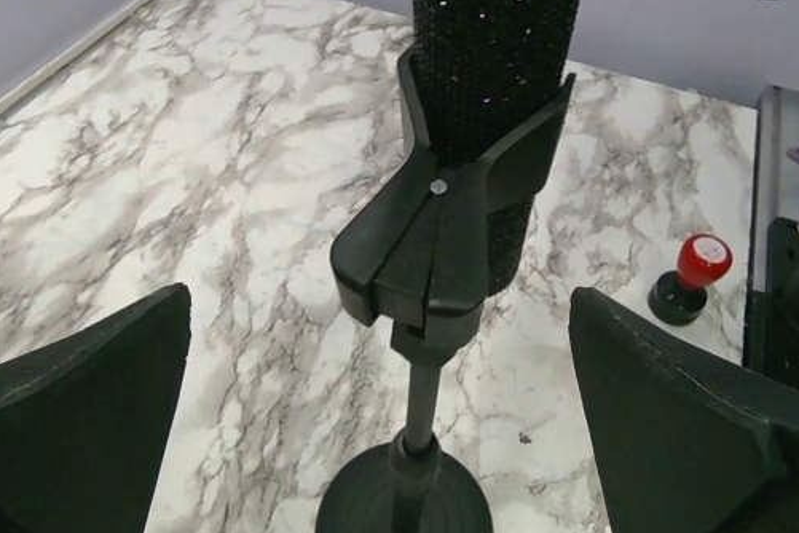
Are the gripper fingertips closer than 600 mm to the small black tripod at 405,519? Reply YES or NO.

YES

